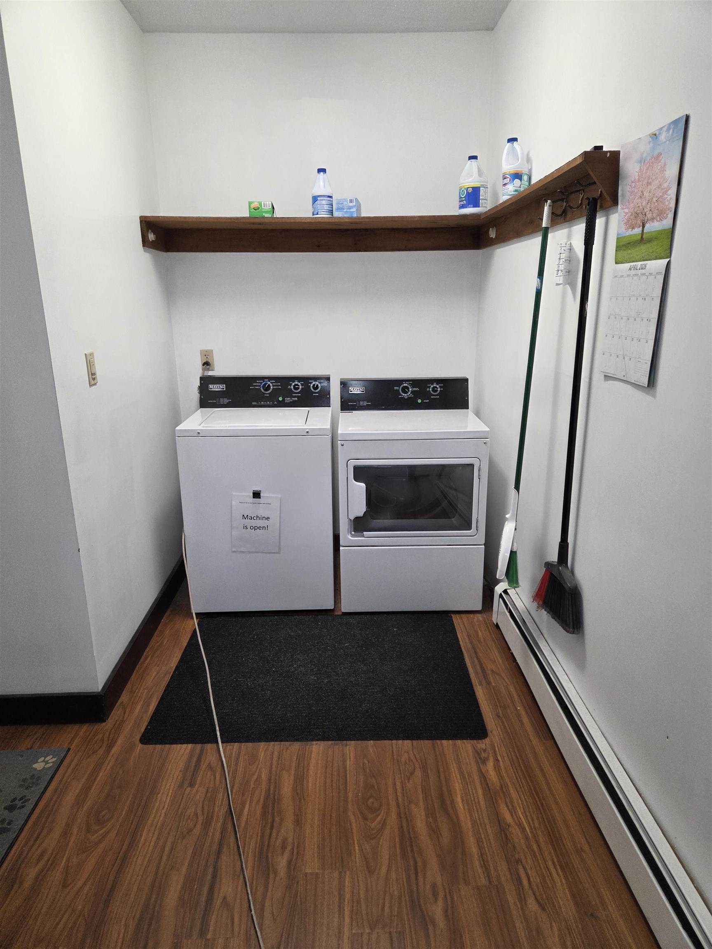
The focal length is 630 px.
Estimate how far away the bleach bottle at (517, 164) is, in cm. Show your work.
Endpoints: (515, 137), (515, 194)
Physical span ≈ 23.5 cm
Span in the image = 194 - 137 = 57 px
Distance from the camera = focal length × physical span / span in the image = 630 × 23.5 / 57 = 259.7 cm
